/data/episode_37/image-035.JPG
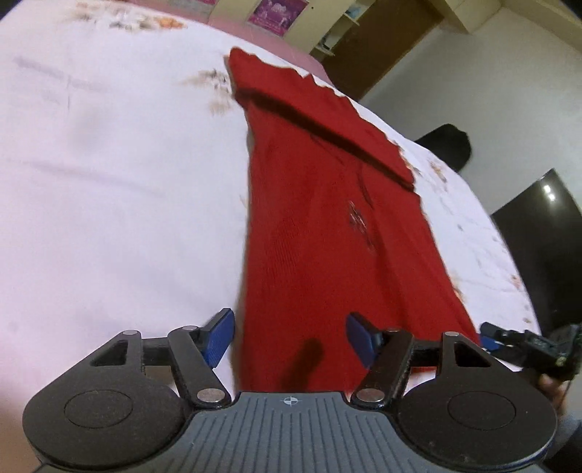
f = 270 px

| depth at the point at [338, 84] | 3.2 m |
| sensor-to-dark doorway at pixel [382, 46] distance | 2.7 m |
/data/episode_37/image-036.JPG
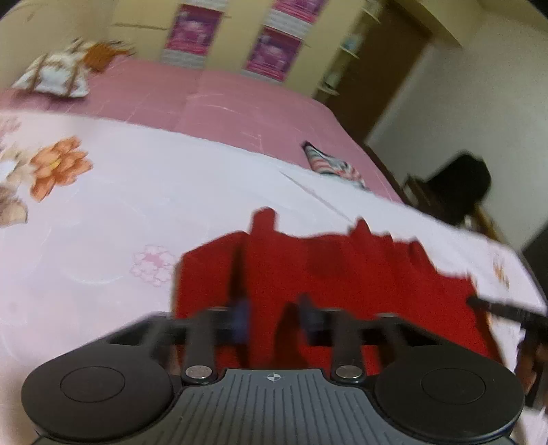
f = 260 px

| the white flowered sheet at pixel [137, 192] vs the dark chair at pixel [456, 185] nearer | the white flowered sheet |
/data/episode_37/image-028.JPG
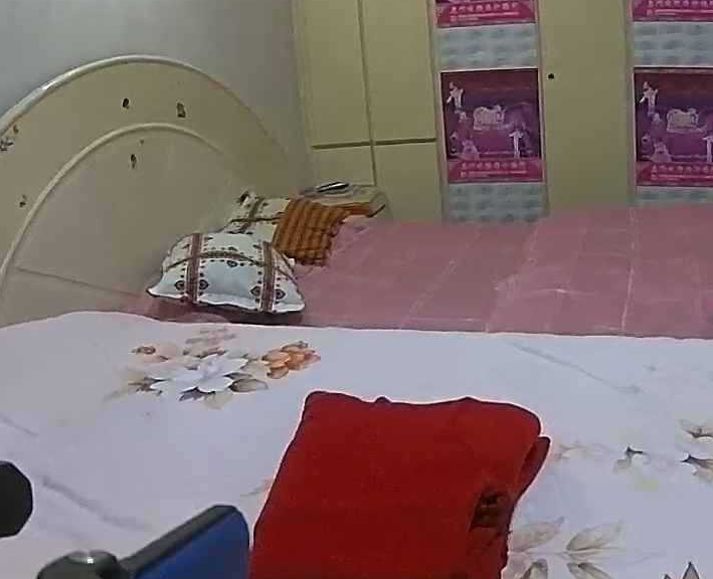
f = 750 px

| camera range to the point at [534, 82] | 2.8 m |
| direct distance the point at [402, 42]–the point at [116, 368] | 2.3 m |
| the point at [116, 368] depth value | 0.9 m |
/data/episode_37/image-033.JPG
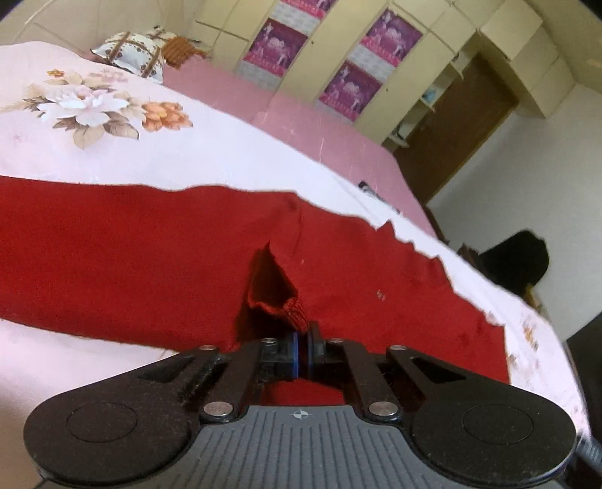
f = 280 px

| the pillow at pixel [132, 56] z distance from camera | 0.8 m |
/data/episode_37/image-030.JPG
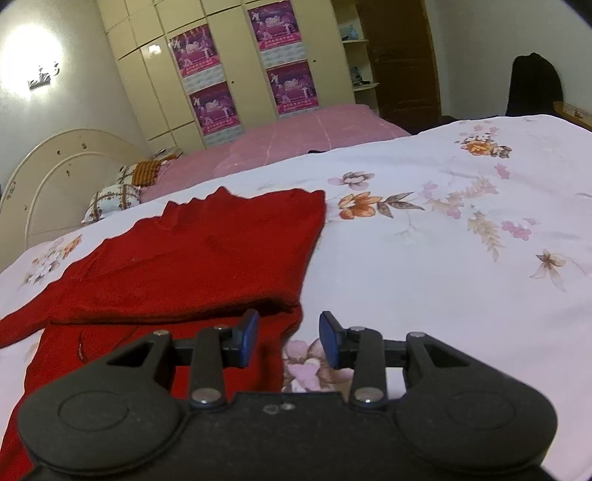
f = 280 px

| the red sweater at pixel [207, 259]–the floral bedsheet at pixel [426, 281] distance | 0.2 m |
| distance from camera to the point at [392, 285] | 0.2 m |
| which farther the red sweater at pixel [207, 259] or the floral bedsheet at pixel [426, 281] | the red sweater |
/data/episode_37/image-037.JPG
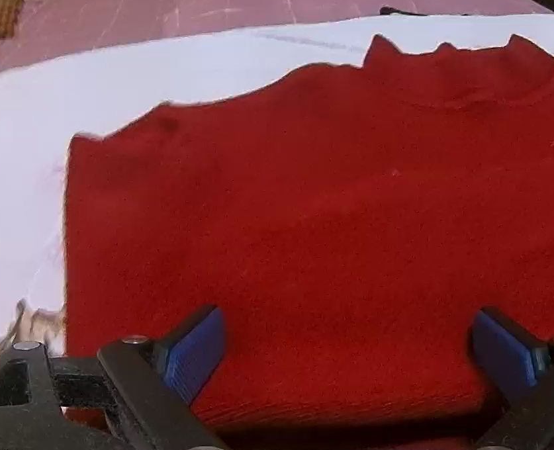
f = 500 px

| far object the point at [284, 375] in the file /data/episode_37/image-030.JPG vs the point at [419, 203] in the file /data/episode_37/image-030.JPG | the point at [419, 203] in the file /data/episode_37/image-030.JPG |
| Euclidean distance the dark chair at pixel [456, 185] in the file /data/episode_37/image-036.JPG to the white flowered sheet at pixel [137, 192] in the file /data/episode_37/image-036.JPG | 2.6 m |
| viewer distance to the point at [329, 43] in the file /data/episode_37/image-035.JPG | 2.6 m |
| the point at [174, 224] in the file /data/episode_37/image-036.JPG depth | 0.2 m |
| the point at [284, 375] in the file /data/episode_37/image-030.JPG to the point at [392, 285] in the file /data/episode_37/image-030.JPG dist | 0.1 m |
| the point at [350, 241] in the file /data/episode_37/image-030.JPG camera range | 0.3 m |
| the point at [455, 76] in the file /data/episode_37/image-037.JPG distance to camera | 0.3 m |
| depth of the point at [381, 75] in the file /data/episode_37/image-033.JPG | 2.0 m |
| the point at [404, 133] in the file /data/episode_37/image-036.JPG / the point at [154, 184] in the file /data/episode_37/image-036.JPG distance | 3.5 m |
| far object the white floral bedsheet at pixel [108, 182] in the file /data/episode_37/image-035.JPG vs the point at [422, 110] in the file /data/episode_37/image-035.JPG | the point at [422, 110] in the file /data/episode_37/image-035.JPG |
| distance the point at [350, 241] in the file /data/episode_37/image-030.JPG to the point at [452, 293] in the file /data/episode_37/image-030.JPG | 0.1 m |
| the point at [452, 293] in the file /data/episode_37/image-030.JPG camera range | 0.2 m |
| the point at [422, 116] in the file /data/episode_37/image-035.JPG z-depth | 2.7 m |
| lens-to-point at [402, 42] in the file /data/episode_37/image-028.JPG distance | 2.9 m |
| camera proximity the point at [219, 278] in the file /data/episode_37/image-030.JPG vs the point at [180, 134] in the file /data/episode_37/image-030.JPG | the point at [219, 278] in the file /data/episode_37/image-030.JPG |
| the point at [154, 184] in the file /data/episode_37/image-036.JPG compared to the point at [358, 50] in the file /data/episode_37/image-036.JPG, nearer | the point at [154, 184] in the file /data/episode_37/image-036.JPG |
